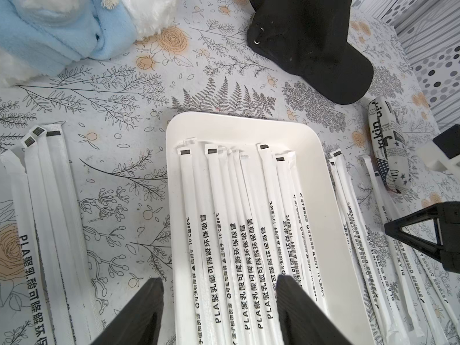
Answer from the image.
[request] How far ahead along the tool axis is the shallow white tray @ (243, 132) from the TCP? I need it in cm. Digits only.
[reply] 16.5
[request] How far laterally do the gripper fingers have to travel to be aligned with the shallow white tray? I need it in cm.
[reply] right: 3.2
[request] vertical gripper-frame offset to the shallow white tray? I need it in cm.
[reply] up: 2.5
